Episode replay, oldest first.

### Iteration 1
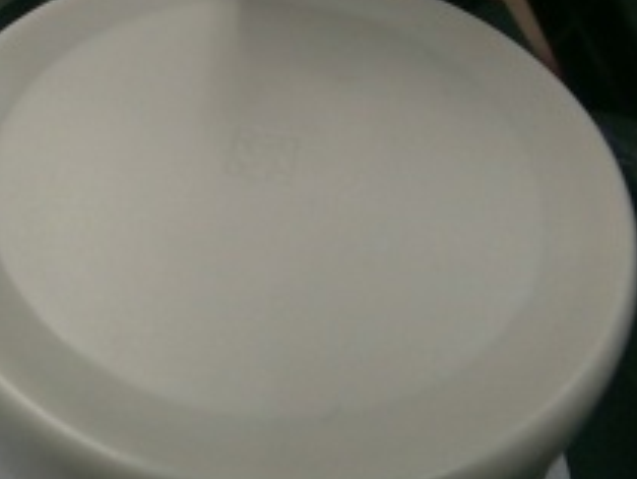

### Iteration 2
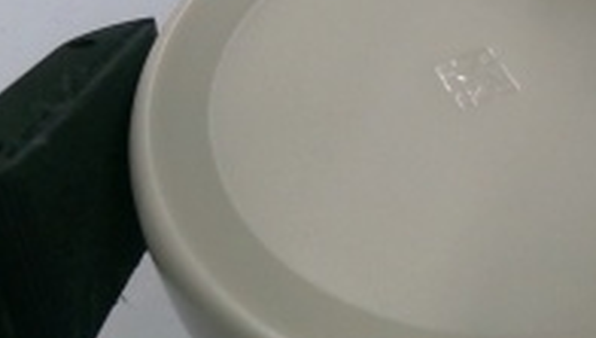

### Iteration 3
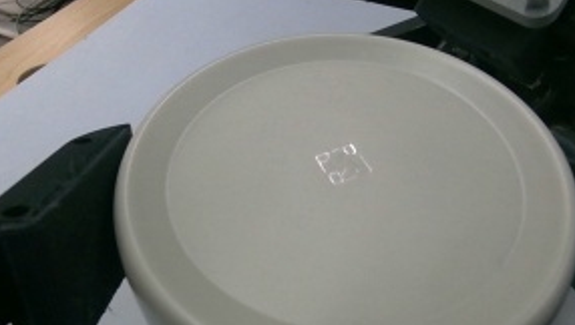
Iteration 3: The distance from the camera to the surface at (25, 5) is 181.3 centimeters.
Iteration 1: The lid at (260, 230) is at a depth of 7.3 centimeters.
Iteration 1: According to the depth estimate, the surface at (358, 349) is 6.7 centimeters from the camera.
